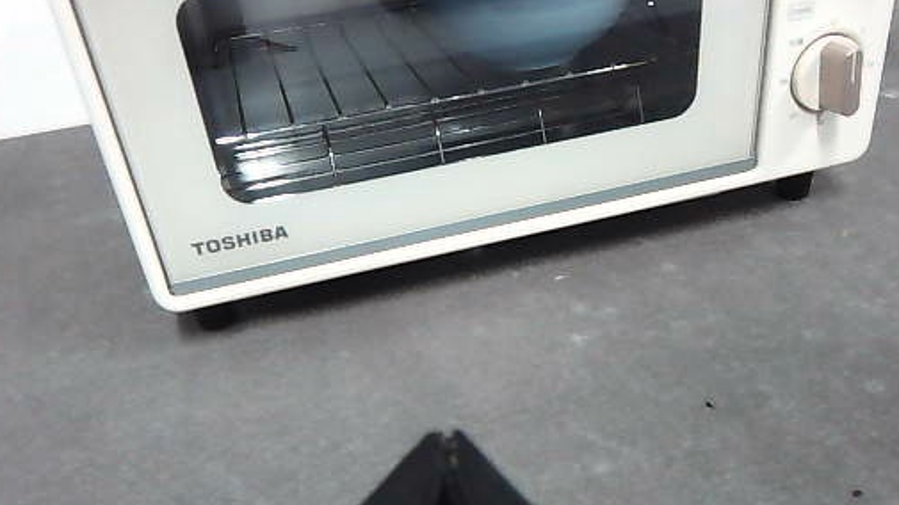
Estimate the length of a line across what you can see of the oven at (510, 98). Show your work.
Physical span ≈ 36.9 cm
Edges: (86, 98), (876, 98)
Apparent span = 876 − 86 = 790 px
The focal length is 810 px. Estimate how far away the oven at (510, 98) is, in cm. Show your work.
Depth = focal length × physical span ÷ apparent span = 810 × 36.9 ÷ 790 = 37.8 cm
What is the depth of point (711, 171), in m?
0.408
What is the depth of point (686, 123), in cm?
39.1
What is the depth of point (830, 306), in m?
0.364
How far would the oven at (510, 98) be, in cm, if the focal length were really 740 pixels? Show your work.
Depth = focal length × physical span ÷ apparent span = 740 × 36.9 ÷ 790 = 34.6 cm
